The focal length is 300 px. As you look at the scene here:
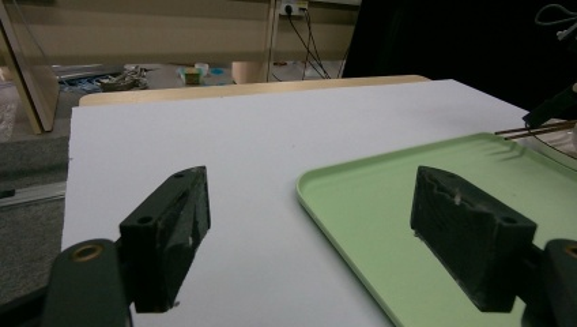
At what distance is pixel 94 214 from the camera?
259 millimetres

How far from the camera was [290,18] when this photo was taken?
5.573 feet

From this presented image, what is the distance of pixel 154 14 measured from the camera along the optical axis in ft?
4.670

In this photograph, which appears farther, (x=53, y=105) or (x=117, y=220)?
(x=53, y=105)

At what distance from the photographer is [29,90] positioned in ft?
4.322

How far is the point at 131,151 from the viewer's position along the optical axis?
33.9 cm

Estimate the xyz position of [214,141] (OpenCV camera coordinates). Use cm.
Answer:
(-9.5, -2.9, 37.9)

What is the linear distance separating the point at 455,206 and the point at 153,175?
0.301 m

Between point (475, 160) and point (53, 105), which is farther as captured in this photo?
point (53, 105)

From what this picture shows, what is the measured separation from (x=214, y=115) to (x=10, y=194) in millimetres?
1147

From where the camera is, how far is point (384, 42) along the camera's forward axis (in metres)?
1.389

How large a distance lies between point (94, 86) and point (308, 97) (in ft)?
6.307

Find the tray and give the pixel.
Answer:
(410, 184)

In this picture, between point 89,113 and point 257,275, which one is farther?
point 89,113

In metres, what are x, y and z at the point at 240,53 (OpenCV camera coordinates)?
(-0.282, -0.640, 1.718)

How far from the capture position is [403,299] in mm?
228

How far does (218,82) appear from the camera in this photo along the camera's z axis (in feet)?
7.362

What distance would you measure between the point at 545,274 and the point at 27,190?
1499 mm
